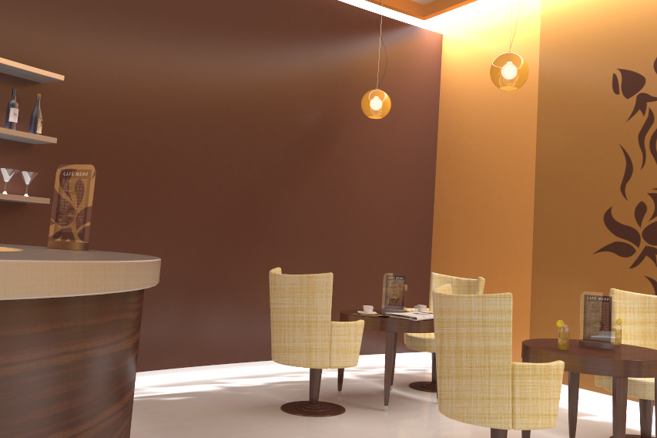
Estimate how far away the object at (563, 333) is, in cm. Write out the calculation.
Edges: (561, 319), (564, 350)
Real span ≈ 18.0 cm
Span in the image = sqrt((564 - 561)^2 + (350 - 319)^2) = 31 px
Focal length ≈ 680 px
Distance from the camera = focal length * real span / span in the image = 680 * 18.0 / 31 = 394.8 cm
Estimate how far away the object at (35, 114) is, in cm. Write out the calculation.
Edges: (38, 93), (34, 134)
Real span ≈ 28.4 cm
Span in the image = sqrt((38 - 34)^2 + (134 - 93)^2) = 41 px
Distance from the camera = focal length * real span / span in the image = 680 * 28.4 / 41 = 471.0 cm
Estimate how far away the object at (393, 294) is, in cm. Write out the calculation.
Edges: (392, 273), (389, 310)
Real span ≈ 30.8 cm
Span in the image = sqrt((392 - 389)^2 + (310 - 273)^2) = 37 px
Distance from the camera = focal length * real span / span in the image = 680 * 30.8 / 37 = 566.1 cm
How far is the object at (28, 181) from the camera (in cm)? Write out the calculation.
Edges: (28, 171), (28, 197)
Real span ≈ 17.8 cm
Span in the image = 197 - 171 = 26 px
Distance from the camera = focal length * real span / span in the image = 680 * 17.8 / 26 = 465.5 cm
